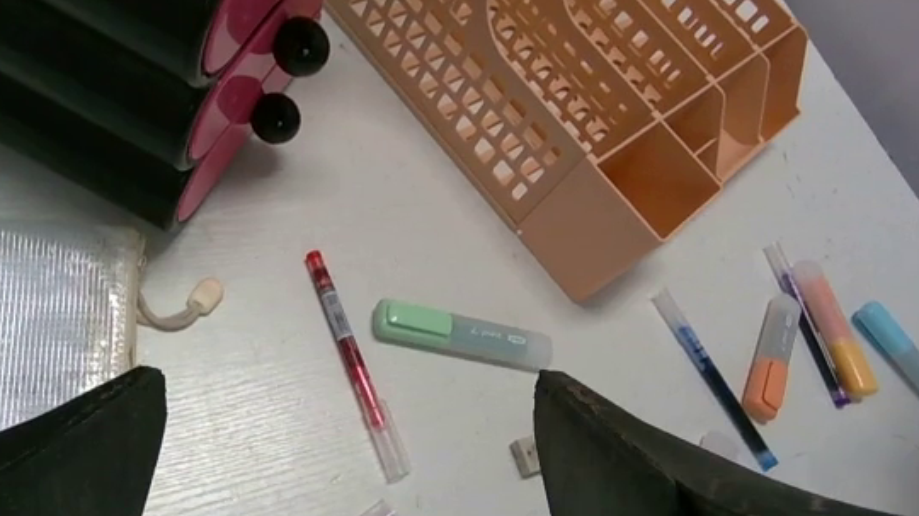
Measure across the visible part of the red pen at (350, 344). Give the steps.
True size ≈ 14.2 cm
Edges: (315, 250), (400, 477)
Apparent size = √((400 - 315)² + (477 - 250)²) = 242 px
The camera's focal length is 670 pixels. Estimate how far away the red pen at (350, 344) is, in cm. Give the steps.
Depth = focal length · true size / apparent size = 670 · 14.2 / 242 = 39.3 cm
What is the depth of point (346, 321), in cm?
39.3
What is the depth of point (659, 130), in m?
0.443
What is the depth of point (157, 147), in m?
0.301
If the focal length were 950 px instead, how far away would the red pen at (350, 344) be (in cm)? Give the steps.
Depth = focal length · true size / apparent size = 950 · 14.2 / 242 = 55.7 cm
